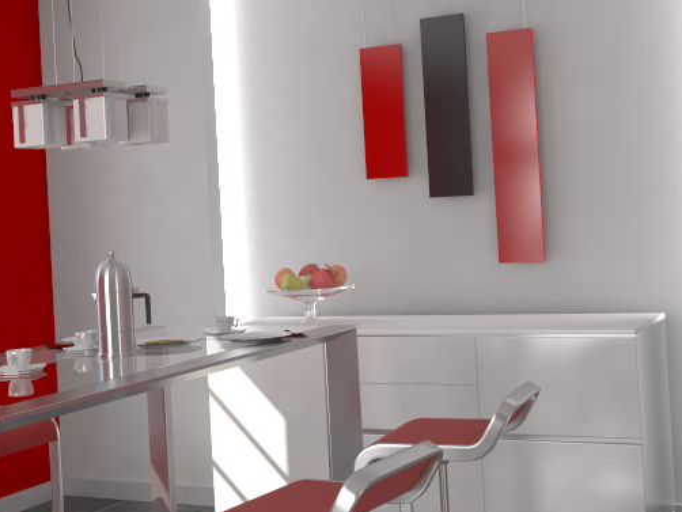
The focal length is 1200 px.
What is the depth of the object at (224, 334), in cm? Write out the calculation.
Edge pixels: (204, 332), (248, 331)
Physical size ≈ 13.7 cm
Apparent size = √((248 - 204)² + (332 - 331)²) = 44 px
Distance from the camera = focal length · physical size / apparent size = 1200 · 13.7 / 44 = 373.6 cm
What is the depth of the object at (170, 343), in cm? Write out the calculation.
Edge pixels: (139, 346), (202, 339)
Physical size ≈ 18.2 cm
Apparent size = √((202 - 139)² + (346 - 339)²) = 63 px
Distance from the camera = focal length · physical size / apparent size = 1200 · 18.2 / 63 = 346.7 cm
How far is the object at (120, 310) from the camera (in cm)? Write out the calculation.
Edge pixels: (112, 251), (122, 355)
Physical size ≈ 28.8 cm
Apparent size = √((122 - 112)² + (355 - 251)²) = 104 px
Distance from the camera = focal length · physical size / apparent size = 1200 · 28.8 / 104 = 332.3 cm
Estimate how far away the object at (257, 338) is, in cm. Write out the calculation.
Edge pixels: (218, 337), (295, 336)
Physical size ≈ 22.3 cm
Apparent size = √((295 - 218)² + (337 - 336)²) = 77 px
Distance from the camera = focal length · physical size / apparent size = 1200 · 22.3 / 77 = 347.5 cm
